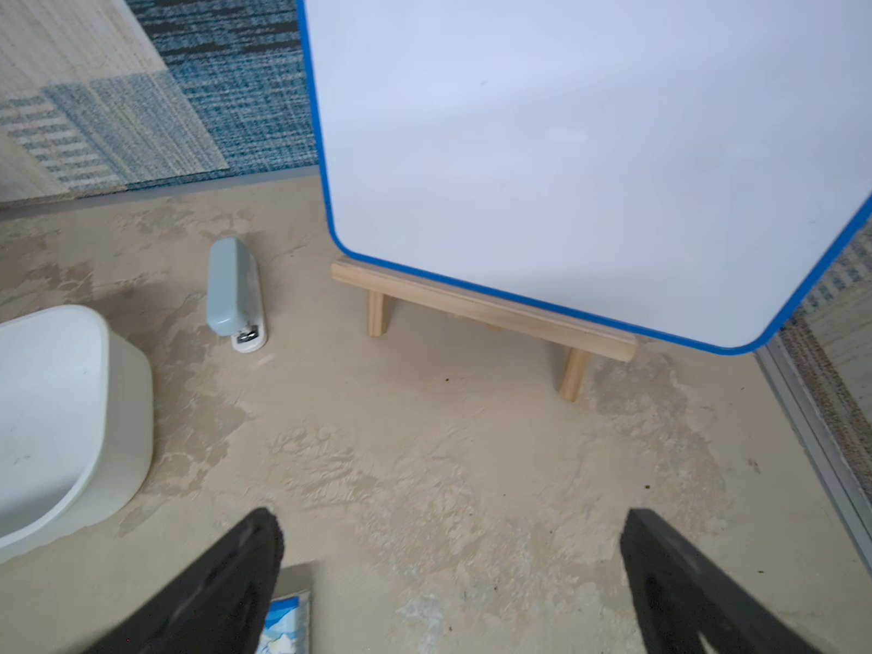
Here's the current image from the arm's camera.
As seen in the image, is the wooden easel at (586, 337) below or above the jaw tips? above
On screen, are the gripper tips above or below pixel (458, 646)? above
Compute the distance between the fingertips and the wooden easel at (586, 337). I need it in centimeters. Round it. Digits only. 18
